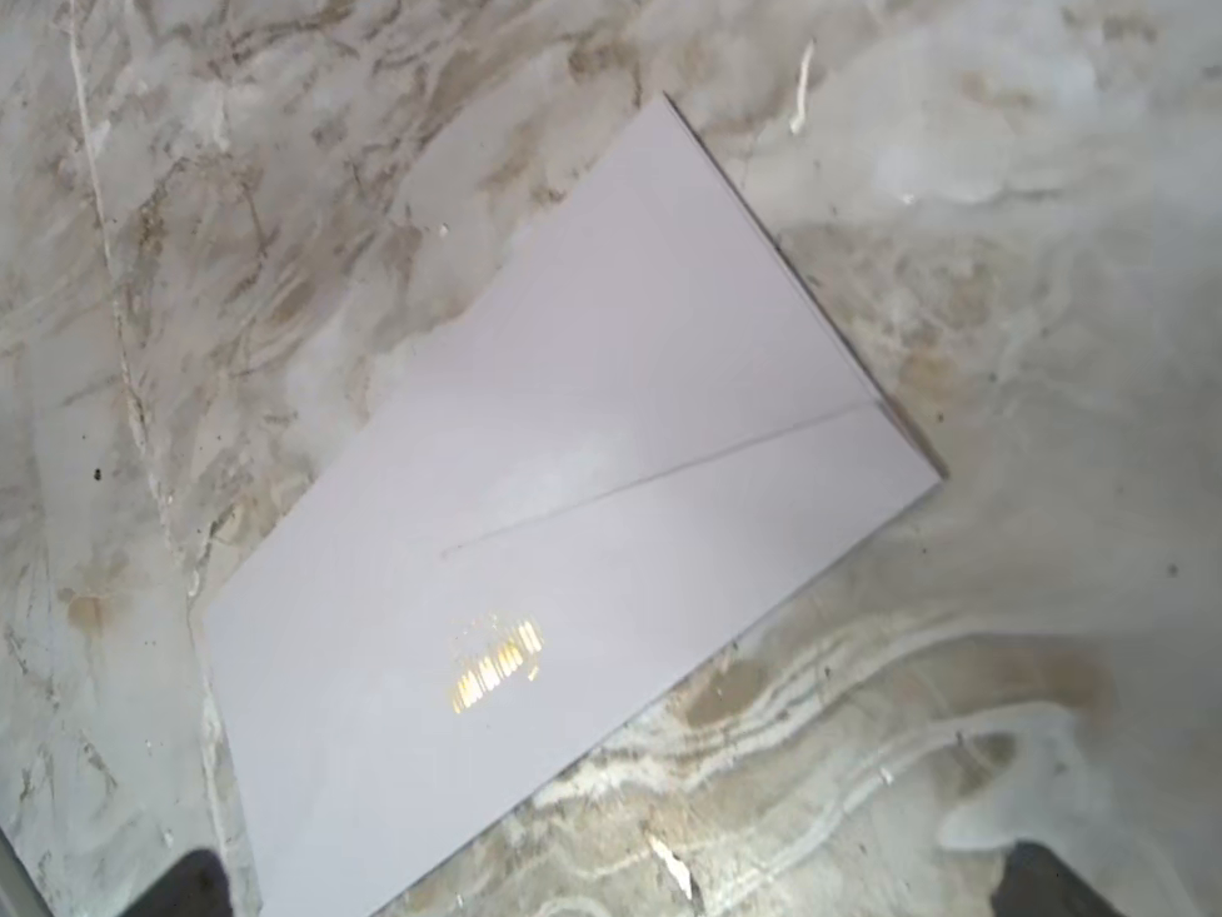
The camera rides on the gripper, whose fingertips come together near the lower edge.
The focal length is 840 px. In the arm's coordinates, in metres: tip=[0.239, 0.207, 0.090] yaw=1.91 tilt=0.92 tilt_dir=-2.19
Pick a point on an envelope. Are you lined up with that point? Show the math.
Envelope: at (637, 445)
Where the gripper would land if lowered vertically: (856, 789)
Gap right in the image ≈ -0.046 m
Gap up in the image ≈ 0.065 m
Image right, in the arm's axes = (cos(yaw), sin(yaw)) = (cos(1.91), sin(1.91)) = (-0.333, 0.943)
Image up, in the arm's axes = (-sin(yaw), cos(yaw)) = (-0.943, -0.333)
Move = gap right × image right + gap up × image up = -0.046 × (-0.333, 0.943) + 0.065 × (-0.943, -0.333) = (-0.046, -0.065) m
New position = tip + move = (0.239, 0.207) + (-0.046, -0.065) = (0.193, 0.142) m
Distance to move = √((-0.046)² + (-0.065)²) = 0.080 m
Lined up (within 0.02 m)? 0.080 ≥ 0.02, so no
